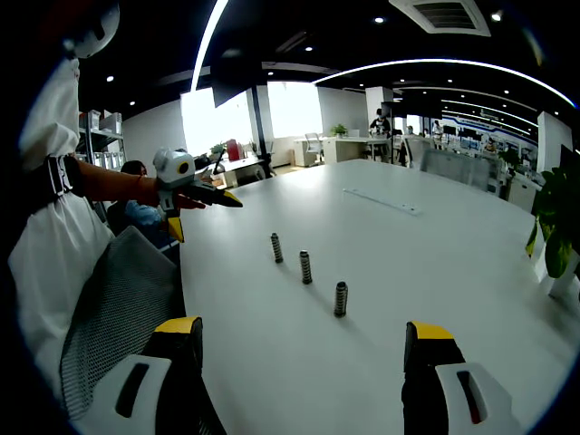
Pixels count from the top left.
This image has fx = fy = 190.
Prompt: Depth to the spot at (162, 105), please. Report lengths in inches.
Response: 106.9 inches

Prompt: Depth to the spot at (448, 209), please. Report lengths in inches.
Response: 18.4 inches

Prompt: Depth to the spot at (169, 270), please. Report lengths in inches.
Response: 13.4 inches

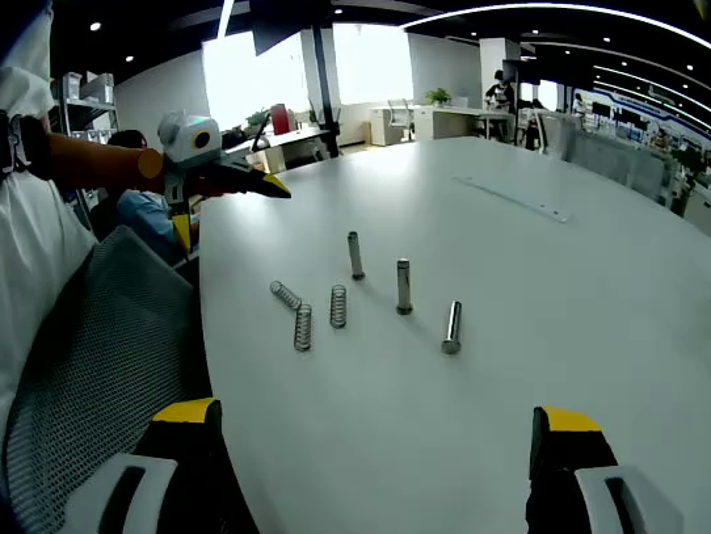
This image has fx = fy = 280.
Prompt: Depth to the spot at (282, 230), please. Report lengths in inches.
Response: 18.5 inches

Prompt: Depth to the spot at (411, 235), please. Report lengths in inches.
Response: 15.8 inches

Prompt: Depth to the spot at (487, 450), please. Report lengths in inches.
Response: 5.8 inches

